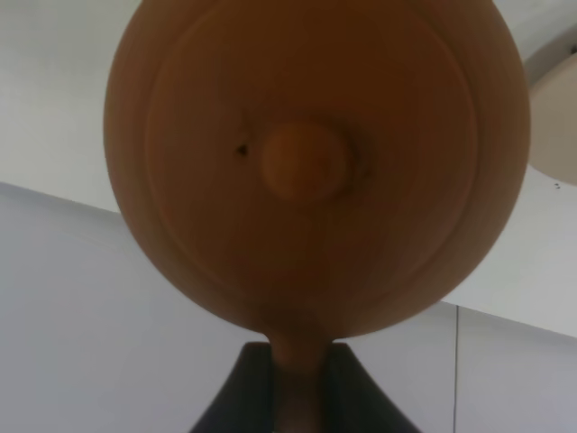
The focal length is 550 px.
1. What distance separates the spot at (99,250) from the camera?
A: 14.4 in
B: 7.0 in
A: 14.4 in
2. For this image, determine the depth of the spot at (177,342).
A: 59.6 in
B: 119.4 in
C: 14.8 in
D: 29.8 in
C: 14.8 in
3. what's the gap in depth from the spot at (533,280) to the spot at (109,352)
A: 1.0 in
B: 0.3 in
C: 0.5 in
D: 2.0 in
D: 2.0 in
4. Estimate, in the real 3D scene, the distance from the spot at (177,342) to the spot at (533,280).
A: 3.0 in
B: 9.1 in
C: 5.3 in
D: 15.8 in
B: 9.1 in
5. How far does the spot at (427,345) lie from the point of view of this shot?
A: 4.0 in
B: 6.3 in
C: 15.5 in
D: 9.9 in
C: 15.5 in
6. Give me the range from the camera to the spot at (109,405).
A: 6.7 in
B: 9.9 in
C: 14.6 in
C: 14.6 in
